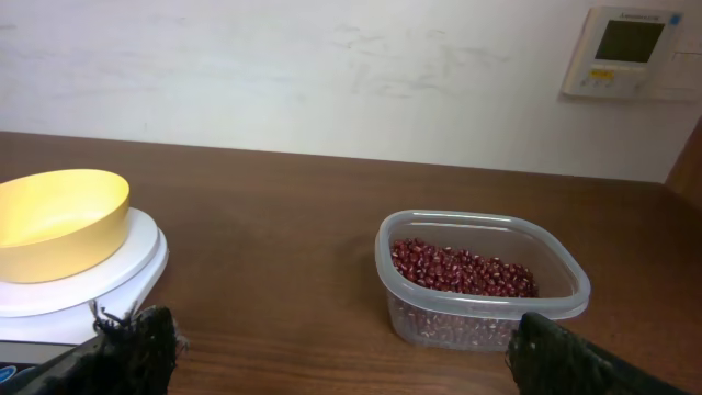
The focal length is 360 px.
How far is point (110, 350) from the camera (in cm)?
7.1
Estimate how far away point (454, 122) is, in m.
0.598
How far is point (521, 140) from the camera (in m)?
0.611
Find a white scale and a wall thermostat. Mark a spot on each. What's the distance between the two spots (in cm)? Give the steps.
White scale: at (45, 311), depth ≈ 26.2 cm
Wall thermostat: at (627, 38), depth ≈ 51.8 cm
Gap across the image ≈ 71.1 cm
Depth gap = 51.8 - 26.2 = 25.6 cm
Total distance = √(gap across the image² + depth gap²) = √(71.1² + 25.6²) = 75.6 cm
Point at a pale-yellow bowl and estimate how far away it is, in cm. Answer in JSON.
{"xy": [64, 206], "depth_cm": 33.1}
